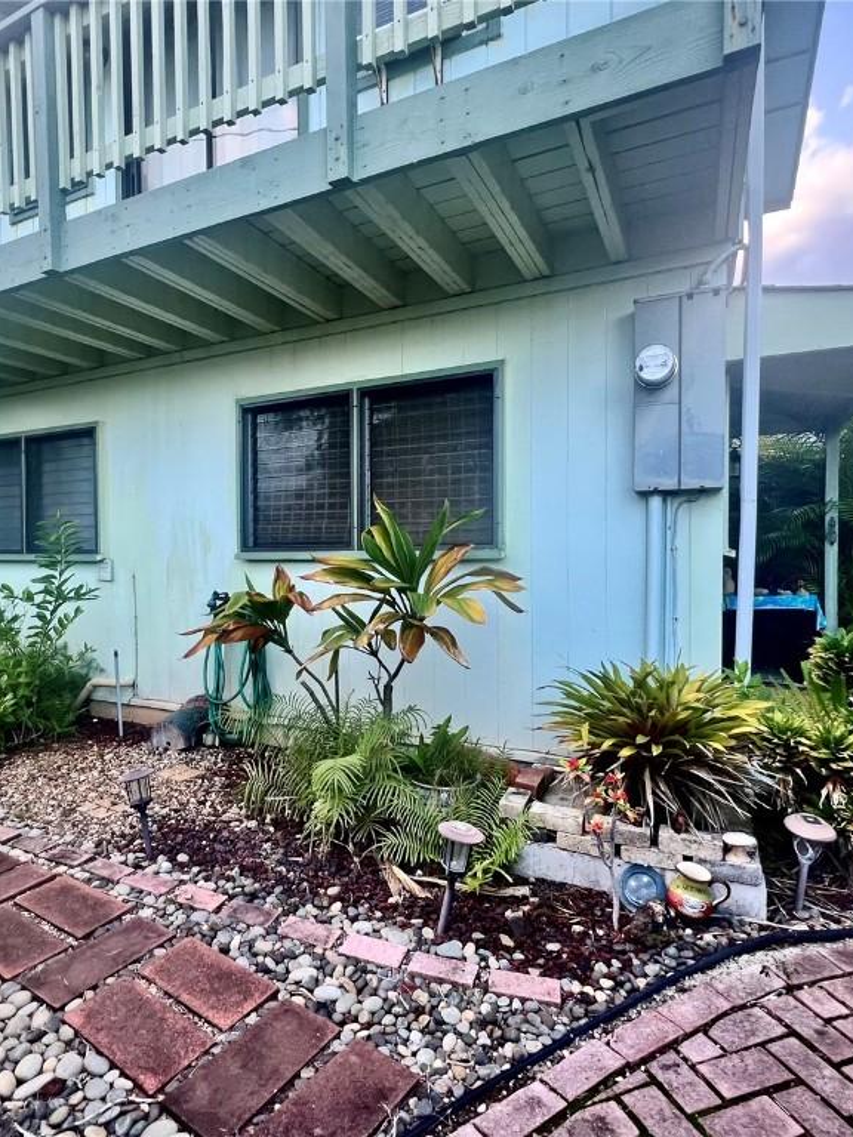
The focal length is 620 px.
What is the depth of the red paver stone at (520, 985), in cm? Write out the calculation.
Opposite edges: (487, 980), (562, 994)
Real size ~ 21.7 cm
Apparent size = sqrt((562 - 487)**2 + (994 - 980)**2) = 76 px
Depth = focal length * real size / apparent size = 620 * 21.7 / 76 = 177.0 cm
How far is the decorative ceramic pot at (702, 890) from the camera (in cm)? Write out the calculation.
Opposite edges: (666, 890), (730, 890)
Real size ~ 20.8 cm
Apparent size = 730 - 666 = 64 px
Depth = focal length * real size / apparent size = 620 * 20.8 / 64 = 201.5 cm
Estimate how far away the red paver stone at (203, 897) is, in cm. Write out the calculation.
Opposite edges: (175, 889), (222, 905)
Real size ~ 17.8 cm
Apparent size = sqrt((222 - 175)**2 + (905 - 889)**2) = 50 px
Depth = focal length * real size / apparent size = 620 * 17.8 / 50 = 220.7 cm
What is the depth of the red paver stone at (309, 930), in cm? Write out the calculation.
Opposite edges: (280, 923), (336, 941)
Real size ~ 19.4 cm
Apparent size = sqrt((336 - 280)**2 + (941 - 923)**2) = 59 px
Depth = focal length * real size / apparent size = 620 * 19.4 / 59 = 203.9 cm
